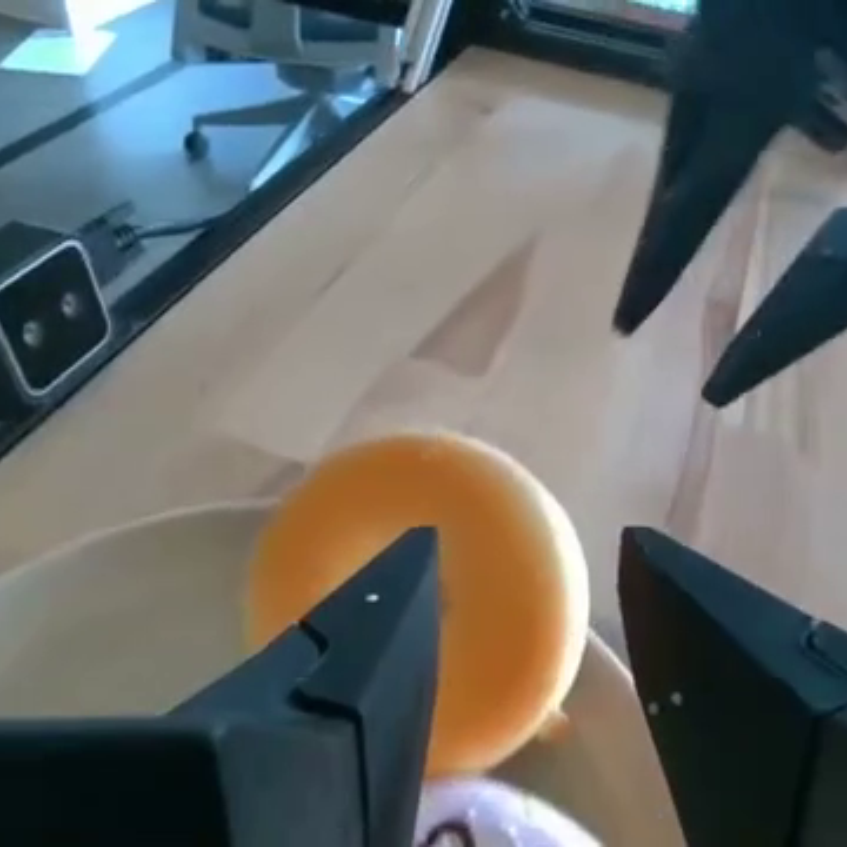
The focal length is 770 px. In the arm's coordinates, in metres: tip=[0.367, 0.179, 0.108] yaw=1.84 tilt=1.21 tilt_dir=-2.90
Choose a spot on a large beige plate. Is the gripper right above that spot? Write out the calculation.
Large beige plate: pixel (97, 634)
Spot straight below the gripper: (499, 784)
Error right in the image ≈ -0.100 m
Error up in the image ≈ 0.039 m
Image right, in the arm's axes = (cos(yaw), sin(yaw)) = (cos(1.84), sin(1.84)) = (-0.266, 0.964)
Image up, in the arm's axes = (-sin(yaw), cos(yaw)) = (-0.964, -0.266)
Move = error right × image right + error up × image up = -0.100 × (-0.266, 0.964) + 0.039 × (-0.964, -0.266) = (-0.011, -0.107) m
Goal = tip + move = (0.367, 0.179) + (-0.011, -0.107) = (0.356, 0.072) m
Length of the move = √((-0.011)² + (-0.107)²) = 0.108 m
Lined up (within 0.02 m)? 0.108 ≥ 0.02, so no
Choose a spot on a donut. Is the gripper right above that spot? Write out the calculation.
Donut: pixel (405, 481)
Spot straight below the gripper: (499, 784)
Error right in the image ≈ -0.024 m
Error up in the image ≈ 0.056 m
Image right, in the arm's axes = (cos(yaw), sin(yaw)) = (cos(1.84), sin(1.84)) = (-0.266, 0.964)
Image up, in the arm's axes = (-sin(yaw), cos(yaw)) = (-0.964, -0.266)
Move = error right × image right + error up × image up = -0.024 × (-0.266, 0.964) + 0.056 × (-0.964, -0.266) = (-0.048, -0.038) m
Goal = tip + move = (0.367, 0.179) + (-0.048, -0.038) = (0.319, 0.141) m
Length of the move = √((-0.048)² + (-0.038)²) = 0.061 m
Lined up (within 0.02 m)? 0.061 ≥ 0.02, so no
